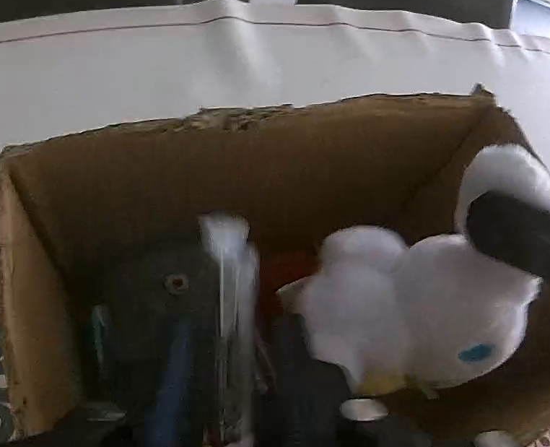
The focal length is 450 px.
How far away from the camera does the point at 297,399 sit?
0.085 m

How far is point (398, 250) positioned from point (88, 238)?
133 millimetres

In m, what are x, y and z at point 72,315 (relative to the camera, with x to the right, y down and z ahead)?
(-0.105, 0.049, 0.211)

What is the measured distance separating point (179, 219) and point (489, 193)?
0.442 ft

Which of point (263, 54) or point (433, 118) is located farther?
point (263, 54)

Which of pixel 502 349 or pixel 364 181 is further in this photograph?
pixel 364 181

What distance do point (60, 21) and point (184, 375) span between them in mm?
398

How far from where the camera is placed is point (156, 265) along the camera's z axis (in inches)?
8.22

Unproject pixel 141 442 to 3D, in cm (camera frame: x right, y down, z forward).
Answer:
(-2.4, 4.1, 7.3)

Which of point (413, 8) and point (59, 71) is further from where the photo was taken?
point (413, 8)

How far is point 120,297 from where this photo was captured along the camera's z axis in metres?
0.205

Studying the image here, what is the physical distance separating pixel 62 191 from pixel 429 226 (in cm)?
21.9

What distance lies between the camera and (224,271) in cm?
11.7

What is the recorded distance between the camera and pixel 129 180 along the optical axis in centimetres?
16.1

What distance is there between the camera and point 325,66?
1.321 feet

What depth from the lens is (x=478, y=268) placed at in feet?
0.430

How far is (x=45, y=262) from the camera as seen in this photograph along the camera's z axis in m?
0.171
